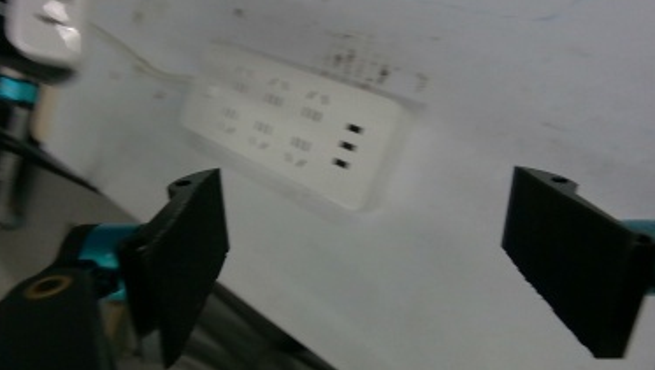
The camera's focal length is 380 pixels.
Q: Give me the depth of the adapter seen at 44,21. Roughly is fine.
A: That's 18 cm.
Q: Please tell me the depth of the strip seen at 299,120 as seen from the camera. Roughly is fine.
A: I'd say 32 cm.
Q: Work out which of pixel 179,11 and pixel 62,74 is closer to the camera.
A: pixel 62,74
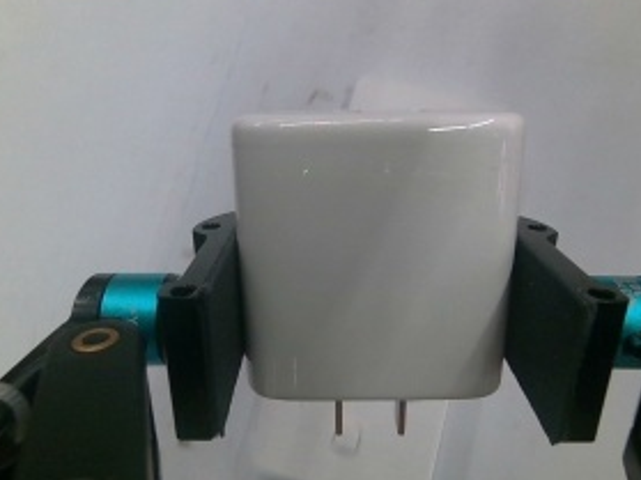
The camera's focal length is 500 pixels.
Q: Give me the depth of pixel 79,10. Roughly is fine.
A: That's 34 cm.
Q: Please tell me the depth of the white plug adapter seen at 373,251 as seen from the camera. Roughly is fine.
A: I'd say 9 cm.
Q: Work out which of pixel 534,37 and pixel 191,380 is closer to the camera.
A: pixel 191,380
